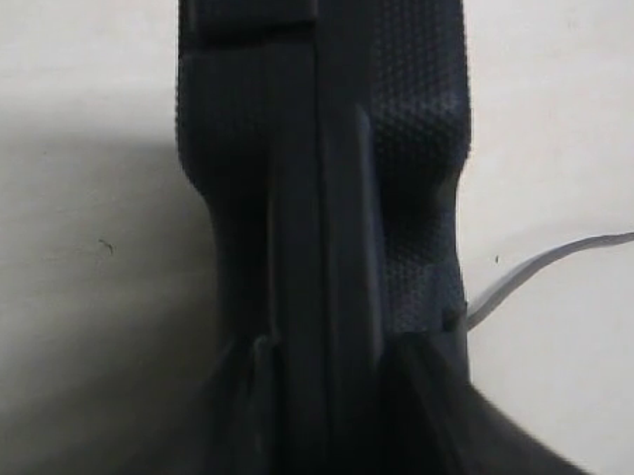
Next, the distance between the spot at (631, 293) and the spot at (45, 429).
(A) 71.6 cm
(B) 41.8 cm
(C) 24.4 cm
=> B
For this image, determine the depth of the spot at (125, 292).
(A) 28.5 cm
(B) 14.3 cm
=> A
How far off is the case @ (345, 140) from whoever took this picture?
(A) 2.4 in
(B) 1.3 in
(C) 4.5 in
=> C
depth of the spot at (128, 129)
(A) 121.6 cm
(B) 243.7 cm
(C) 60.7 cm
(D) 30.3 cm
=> D
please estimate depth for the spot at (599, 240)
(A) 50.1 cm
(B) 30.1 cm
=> A
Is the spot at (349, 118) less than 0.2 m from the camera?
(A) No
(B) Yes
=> B
